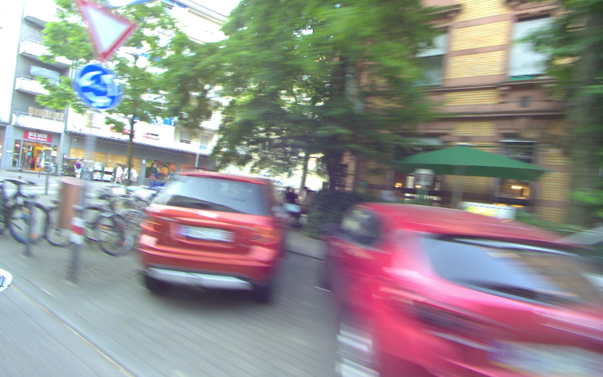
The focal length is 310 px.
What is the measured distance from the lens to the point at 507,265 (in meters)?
1.99

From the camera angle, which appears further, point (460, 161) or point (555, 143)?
point (460, 161)

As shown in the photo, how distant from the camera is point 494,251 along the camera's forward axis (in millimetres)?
1983

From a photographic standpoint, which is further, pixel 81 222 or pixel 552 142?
pixel 552 142

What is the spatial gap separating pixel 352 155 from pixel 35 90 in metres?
29.5

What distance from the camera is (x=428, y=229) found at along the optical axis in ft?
7.04

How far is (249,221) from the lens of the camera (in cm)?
355

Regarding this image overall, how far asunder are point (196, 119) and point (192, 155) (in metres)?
22.3

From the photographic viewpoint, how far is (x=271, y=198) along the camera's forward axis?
4069 millimetres

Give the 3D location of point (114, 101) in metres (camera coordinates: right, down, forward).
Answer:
(-2.72, -1.32, 4.47)

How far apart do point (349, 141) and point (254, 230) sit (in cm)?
452

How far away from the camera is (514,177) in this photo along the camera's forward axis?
940 cm

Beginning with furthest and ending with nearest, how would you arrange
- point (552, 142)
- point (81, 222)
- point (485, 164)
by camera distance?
point (485, 164) → point (552, 142) → point (81, 222)

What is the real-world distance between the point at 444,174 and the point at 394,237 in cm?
907

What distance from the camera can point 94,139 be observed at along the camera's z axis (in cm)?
2537

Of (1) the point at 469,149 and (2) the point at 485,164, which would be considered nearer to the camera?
(2) the point at 485,164

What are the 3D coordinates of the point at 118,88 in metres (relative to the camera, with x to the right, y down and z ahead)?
(-2.68, -1.52, 4.50)

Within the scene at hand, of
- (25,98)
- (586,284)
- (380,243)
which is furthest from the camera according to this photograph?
(25,98)

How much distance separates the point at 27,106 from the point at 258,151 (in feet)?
91.7

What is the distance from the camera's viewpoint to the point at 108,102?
4.40m

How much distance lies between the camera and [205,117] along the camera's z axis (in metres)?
9.12

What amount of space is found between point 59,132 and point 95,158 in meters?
3.10

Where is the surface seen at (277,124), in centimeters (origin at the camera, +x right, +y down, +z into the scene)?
(-58, -159, 708)
